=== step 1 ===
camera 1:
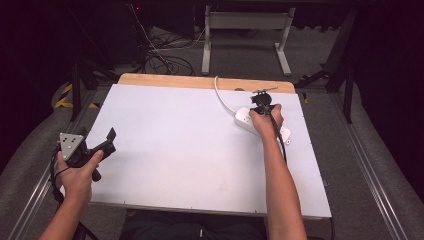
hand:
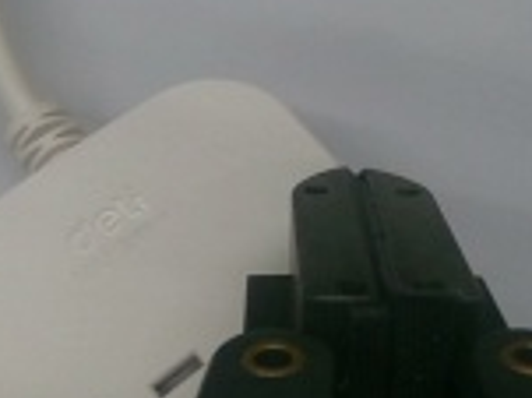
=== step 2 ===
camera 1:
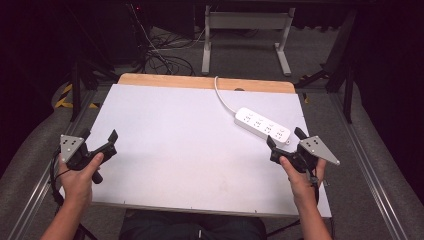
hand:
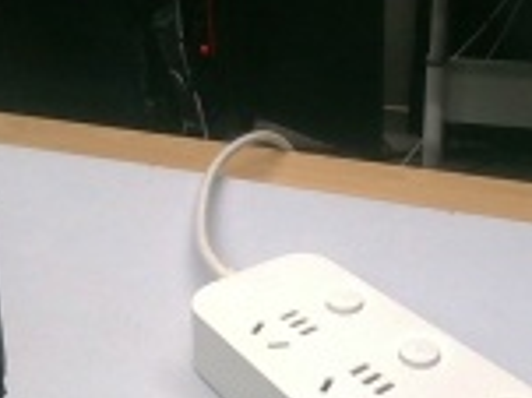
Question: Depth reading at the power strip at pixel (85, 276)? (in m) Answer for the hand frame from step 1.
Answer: 0.116

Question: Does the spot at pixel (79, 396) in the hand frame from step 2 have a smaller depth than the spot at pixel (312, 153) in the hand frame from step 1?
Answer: no

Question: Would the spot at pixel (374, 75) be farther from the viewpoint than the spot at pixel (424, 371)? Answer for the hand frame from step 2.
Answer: yes

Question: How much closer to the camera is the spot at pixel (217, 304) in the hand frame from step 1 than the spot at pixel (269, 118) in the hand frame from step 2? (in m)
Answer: 2.163

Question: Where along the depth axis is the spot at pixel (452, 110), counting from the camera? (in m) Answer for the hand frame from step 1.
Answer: 0.159

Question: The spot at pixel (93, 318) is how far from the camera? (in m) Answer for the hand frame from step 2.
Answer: 0.352

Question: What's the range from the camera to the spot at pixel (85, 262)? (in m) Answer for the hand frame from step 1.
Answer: 0.117

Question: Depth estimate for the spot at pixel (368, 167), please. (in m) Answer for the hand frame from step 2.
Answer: 0.548

